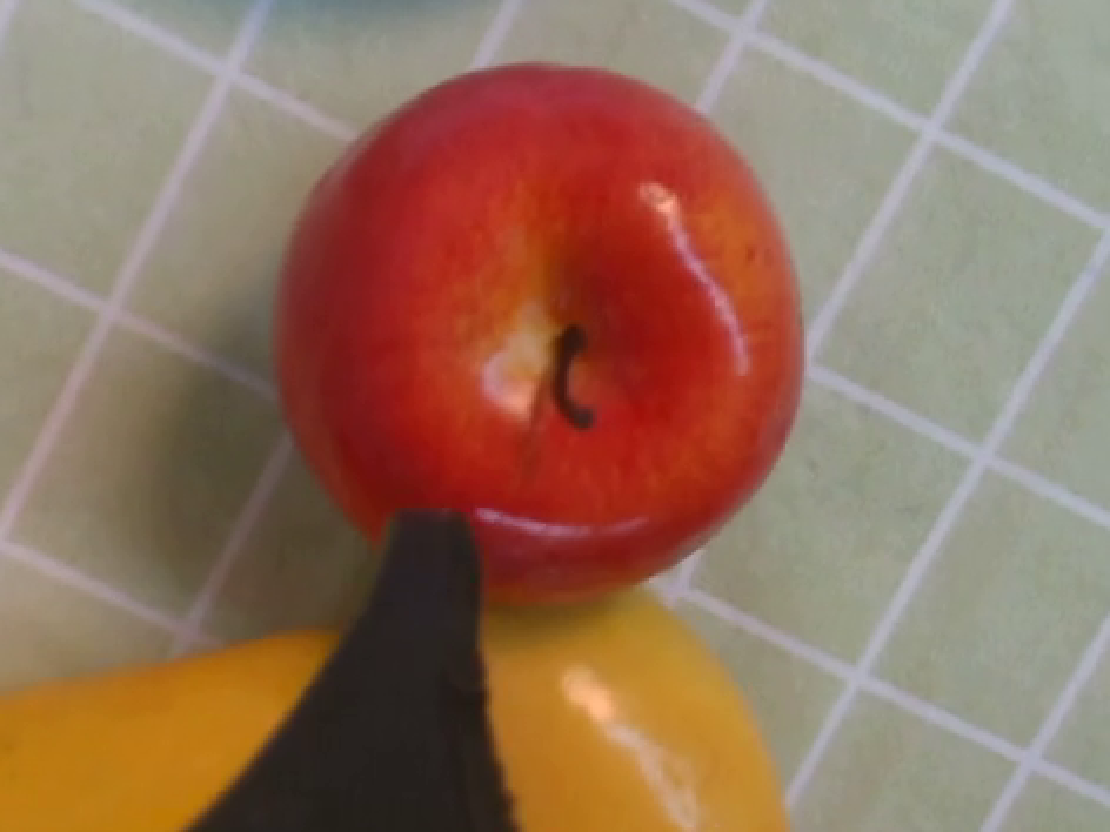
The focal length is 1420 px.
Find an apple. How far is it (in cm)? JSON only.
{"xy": [542, 334], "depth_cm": 19.5}
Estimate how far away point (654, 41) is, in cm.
25.7
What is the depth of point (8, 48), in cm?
25.4
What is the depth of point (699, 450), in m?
0.19
